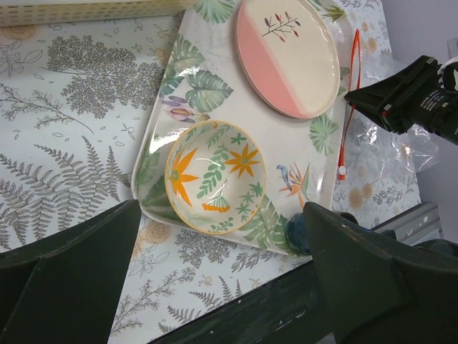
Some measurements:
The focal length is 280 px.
Distance of the floral bowl at (215, 175) from the gripper fingertips? [millimetres] Answer in a sentence.
Answer: Measured from the fingertips, the floral bowl at (215, 175) is 197 mm away.
